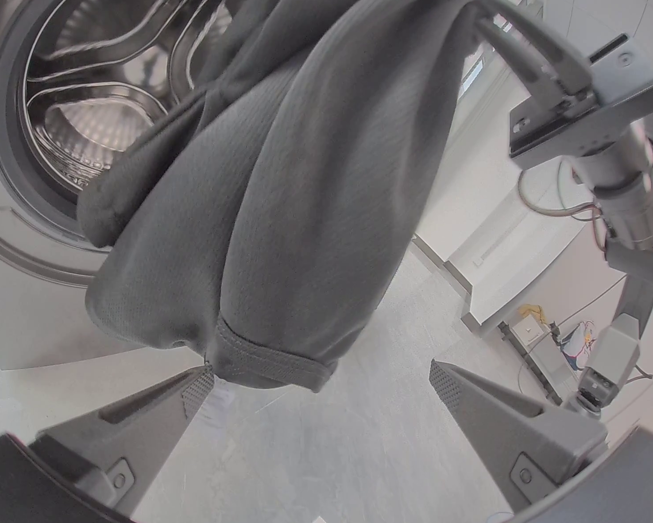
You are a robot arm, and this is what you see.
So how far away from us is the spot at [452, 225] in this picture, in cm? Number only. 211.6
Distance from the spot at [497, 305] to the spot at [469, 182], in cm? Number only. 115.5
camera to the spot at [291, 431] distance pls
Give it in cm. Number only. 46.5
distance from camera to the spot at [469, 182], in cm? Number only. 190.4
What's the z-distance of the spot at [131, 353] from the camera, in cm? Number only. 36.9
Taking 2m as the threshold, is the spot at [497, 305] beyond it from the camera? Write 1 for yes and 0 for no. 0
